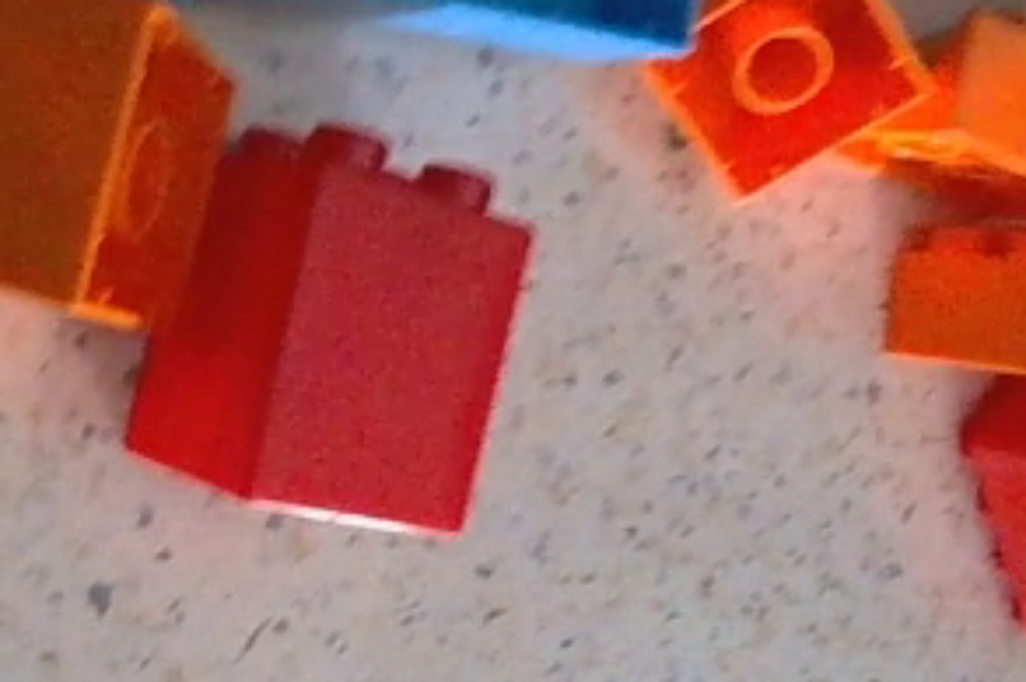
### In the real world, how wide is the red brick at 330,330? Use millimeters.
About 39 mm.

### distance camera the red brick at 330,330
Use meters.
Somewhere near 0.150 m.

